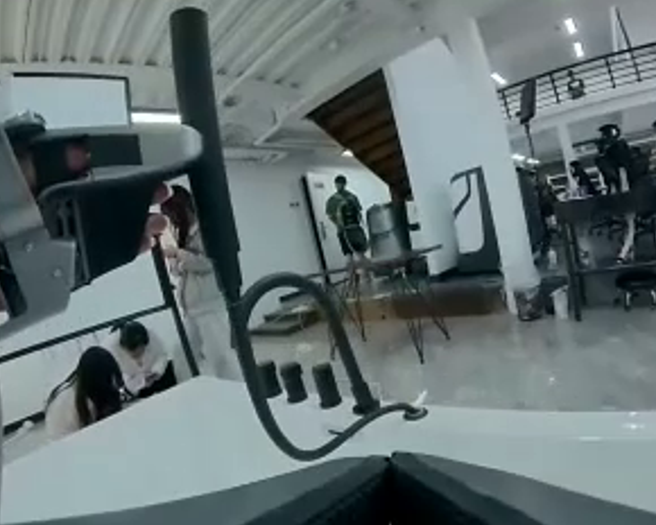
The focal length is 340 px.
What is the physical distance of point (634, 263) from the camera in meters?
1.775

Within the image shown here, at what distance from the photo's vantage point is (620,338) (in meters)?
1.573

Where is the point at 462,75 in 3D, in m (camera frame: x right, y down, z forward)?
(1.127, -1.668, 2.669)

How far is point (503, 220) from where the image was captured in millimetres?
2610

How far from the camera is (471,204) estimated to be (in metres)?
3.195

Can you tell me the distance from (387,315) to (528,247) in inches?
67.64

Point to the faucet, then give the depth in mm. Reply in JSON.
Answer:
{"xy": [299, 369], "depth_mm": 767}

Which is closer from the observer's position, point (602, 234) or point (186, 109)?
point (186, 109)

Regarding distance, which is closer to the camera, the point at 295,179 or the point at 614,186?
the point at 614,186

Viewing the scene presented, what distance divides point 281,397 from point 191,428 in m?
0.249

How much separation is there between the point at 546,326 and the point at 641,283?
30.42 inches

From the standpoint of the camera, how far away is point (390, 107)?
4.203 m

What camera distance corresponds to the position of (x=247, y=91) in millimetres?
3639

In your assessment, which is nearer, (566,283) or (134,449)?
(134,449)

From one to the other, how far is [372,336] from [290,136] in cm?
324.1

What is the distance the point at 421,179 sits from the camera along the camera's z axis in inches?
133.53

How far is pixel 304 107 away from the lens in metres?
4.086

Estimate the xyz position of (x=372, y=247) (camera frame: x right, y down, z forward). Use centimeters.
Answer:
(65.0, -22.5, 508.2)
